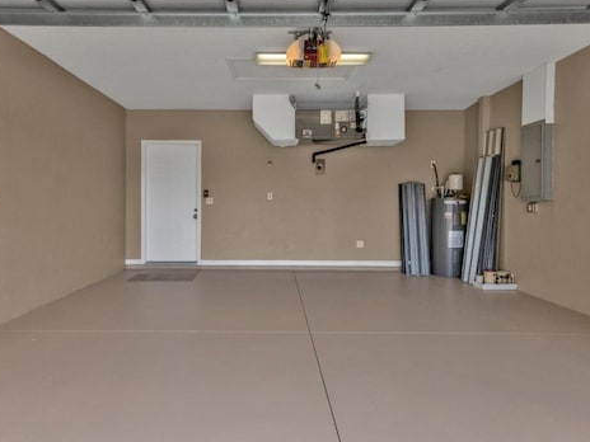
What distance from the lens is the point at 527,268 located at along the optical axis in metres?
4.91

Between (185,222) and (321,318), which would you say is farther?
(185,222)

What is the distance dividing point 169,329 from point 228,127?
4.06m

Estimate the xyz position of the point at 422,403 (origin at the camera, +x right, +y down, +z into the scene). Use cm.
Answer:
(69, 100, 214)

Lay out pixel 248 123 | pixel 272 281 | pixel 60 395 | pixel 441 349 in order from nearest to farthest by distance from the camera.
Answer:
1. pixel 60 395
2. pixel 441 349
3. pixel 272 281
4. pixel 248 123

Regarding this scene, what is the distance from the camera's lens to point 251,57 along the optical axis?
405cm

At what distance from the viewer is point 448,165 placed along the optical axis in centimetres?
656

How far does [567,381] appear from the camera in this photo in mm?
2479

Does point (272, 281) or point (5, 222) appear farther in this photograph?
point (272, 281)

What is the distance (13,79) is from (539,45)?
16.9 ft

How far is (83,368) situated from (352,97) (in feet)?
16.2

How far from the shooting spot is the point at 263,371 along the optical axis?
8.04ft

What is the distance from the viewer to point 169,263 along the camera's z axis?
21.1 ft

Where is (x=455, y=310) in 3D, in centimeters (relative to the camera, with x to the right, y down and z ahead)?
(165, 93, 406)

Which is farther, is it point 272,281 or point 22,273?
point 272,281

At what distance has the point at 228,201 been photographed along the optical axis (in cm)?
639

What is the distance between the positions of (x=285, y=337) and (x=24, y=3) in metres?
3.22

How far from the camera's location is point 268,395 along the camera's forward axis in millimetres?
2149

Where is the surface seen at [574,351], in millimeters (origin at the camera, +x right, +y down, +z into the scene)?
(2068, 970, 2994)

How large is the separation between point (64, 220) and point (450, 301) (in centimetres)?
460

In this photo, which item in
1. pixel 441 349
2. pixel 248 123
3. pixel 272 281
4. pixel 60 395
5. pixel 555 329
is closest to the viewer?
pixel 60 395

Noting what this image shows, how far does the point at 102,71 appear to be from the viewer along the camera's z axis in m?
4.37

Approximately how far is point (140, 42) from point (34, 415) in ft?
10.7
